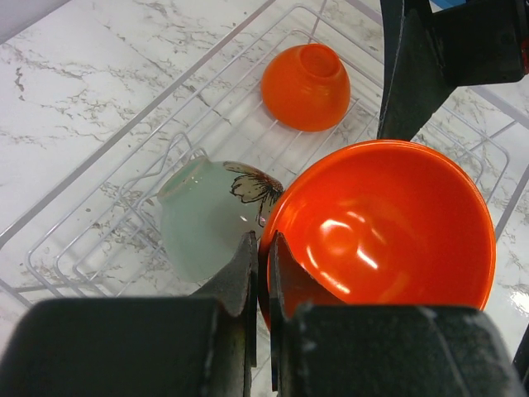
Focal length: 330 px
Side to side, the width of the orange bowl at pixel x=306, y=88 is about 102 mm.
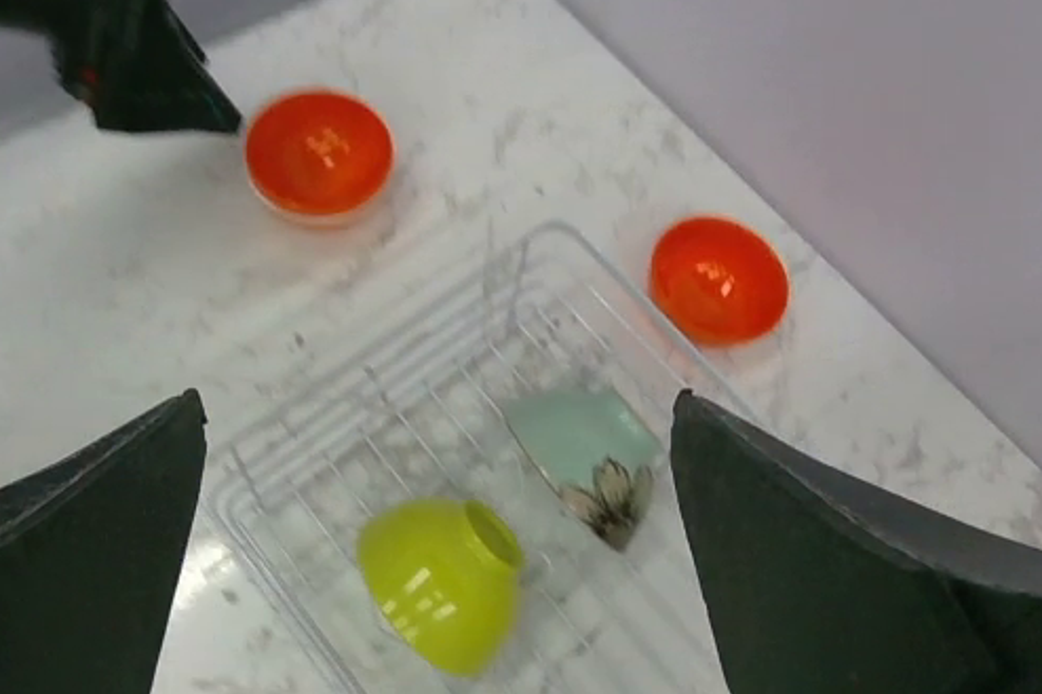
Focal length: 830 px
Side to side, the width of the lime green bowl at pixel x=441, y=562 is about 98 mm.
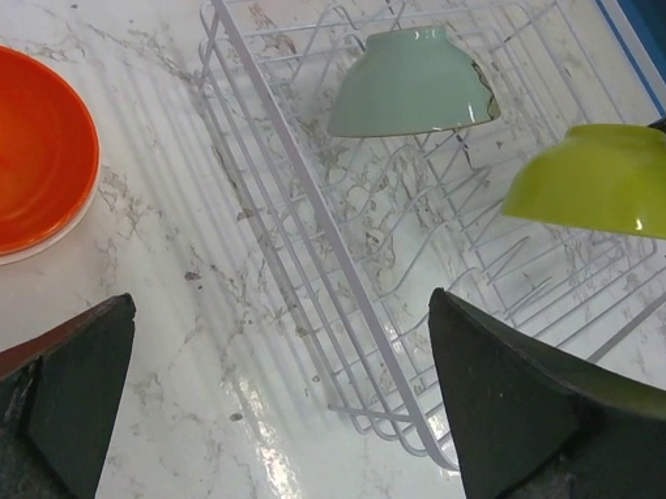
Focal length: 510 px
Side to side, the width of the pale green bowl at pixel x=413, y=82 is about 91 mm.
